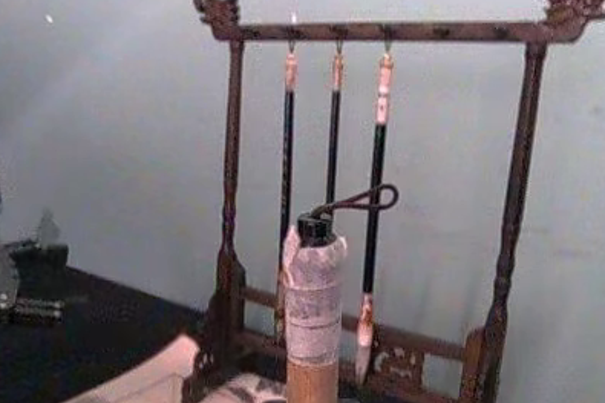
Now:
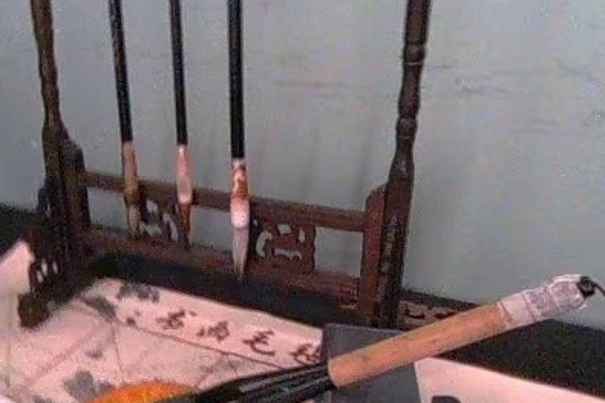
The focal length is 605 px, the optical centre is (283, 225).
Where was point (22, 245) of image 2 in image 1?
[184, 338]
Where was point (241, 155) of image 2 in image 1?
[370, 291]
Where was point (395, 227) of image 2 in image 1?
[489, 363]
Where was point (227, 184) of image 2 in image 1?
[357, 311]
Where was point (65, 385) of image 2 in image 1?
out of view
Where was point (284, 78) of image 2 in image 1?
[408, 226]
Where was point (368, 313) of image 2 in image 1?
out of view
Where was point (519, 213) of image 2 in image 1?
out of view
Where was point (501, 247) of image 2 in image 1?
[590, 388]
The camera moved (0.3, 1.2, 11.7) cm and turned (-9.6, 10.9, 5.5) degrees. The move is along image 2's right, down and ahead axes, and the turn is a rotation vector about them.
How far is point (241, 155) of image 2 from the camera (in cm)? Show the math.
Match in image 1: (370, 291)
Lens distortion: small
Without the rotation = (370, 291) rotated by (9.6, -10.9, -5.5) degrees = (255, 186)
Disparity in y = 186 − 155 = 31 px
Pixels from centre = 186 − 225 = -39 px
Depth = (focal length × move down − pixels from centre × move ahead) / disparity = (605 × 1.2 − (-39) × 11.7) / 31 = (726 − (-456.3)) / 31 = 1182.3 / 31 = 38.1 cm
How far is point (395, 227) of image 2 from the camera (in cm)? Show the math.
Match in image 1: (489, 363)
Lens distortion: small
Without the rotation = (489, 363) rotated by (9.6, -10.9, -5.5) degrees = (371, 242)
Disparity in x = 371 − 395 = -24 px
Pixels from centre = 371 − 283 = 88 px
Depth = (focal length × move right − pixels from centre × move ahead) / disparity = (605 × 0.3 − 88 × 11.7) / (-24) = (181.5 − 1029.6) / (-24) = -848.1 / (-24) = 35.3 cm
